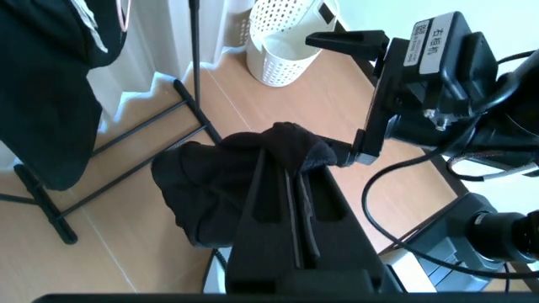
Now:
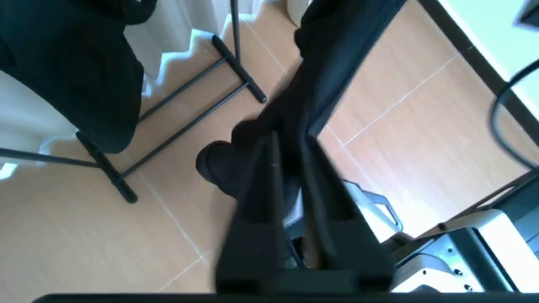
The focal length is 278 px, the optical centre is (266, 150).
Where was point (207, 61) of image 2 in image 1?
[167, 103]
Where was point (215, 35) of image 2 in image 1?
[177, 79]
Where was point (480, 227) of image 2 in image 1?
[393, 264]
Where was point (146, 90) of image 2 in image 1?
[102, 127]
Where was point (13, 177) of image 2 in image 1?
out of view
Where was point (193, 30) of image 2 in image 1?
[155, 73]
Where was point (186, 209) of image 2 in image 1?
[132, 250]
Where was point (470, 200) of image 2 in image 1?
hidden
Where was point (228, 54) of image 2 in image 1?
[188, 97]
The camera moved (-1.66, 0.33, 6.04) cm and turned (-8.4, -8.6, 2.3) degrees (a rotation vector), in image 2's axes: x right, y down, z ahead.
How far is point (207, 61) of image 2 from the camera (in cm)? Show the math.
In image 1: (167, 103)
Lens distortion: small
With the camera's turn undone = (167, 103) rotated by (8.4, 8.6, -2.3) degrees = (207, 66)
Parallax in y = 66 - 61 = 5 px, too small to triangulate
Depth ≈ 135.6 cm
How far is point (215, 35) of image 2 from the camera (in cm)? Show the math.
In image 1: (177, 79)
Lens distortion: small
With the camera's turn undone = (177, 79) rotated by (8.4, 8.6, -2.3) degrees = (215, 40)
Parallax in y = 40 - 35 = 5 px, too small to triangulate
Depth ≈ 134.3 cm
